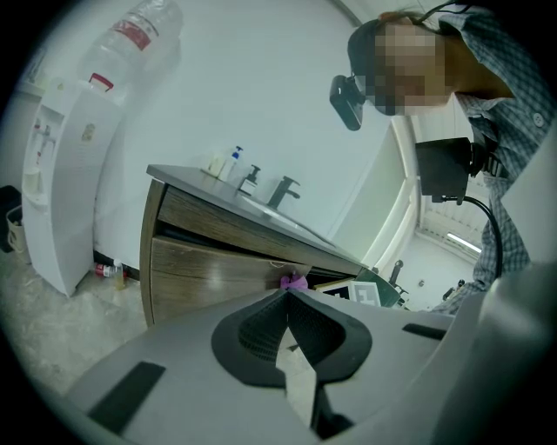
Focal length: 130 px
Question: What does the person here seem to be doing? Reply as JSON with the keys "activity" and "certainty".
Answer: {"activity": "using or demonstrating a gripper near a washroom-style counter while wearing head-mounted gear", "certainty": "low"}

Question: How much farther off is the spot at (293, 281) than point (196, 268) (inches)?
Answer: 5.1

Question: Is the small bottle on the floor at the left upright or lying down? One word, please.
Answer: Upright

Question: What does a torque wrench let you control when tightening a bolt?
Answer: How much twisting force is applied

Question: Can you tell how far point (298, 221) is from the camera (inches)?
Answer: 34.8

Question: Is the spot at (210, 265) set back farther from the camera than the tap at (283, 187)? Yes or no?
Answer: no

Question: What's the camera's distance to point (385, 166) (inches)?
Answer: 54.0

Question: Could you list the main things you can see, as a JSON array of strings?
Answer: ["white water dispenser", "large clear water bottle", "wooden counter unit", "black tap", "pump bottles", "small purple object", "person in a checked shirt", "head-mounted device", "black gripper jaws", "small bottle on the floor"]

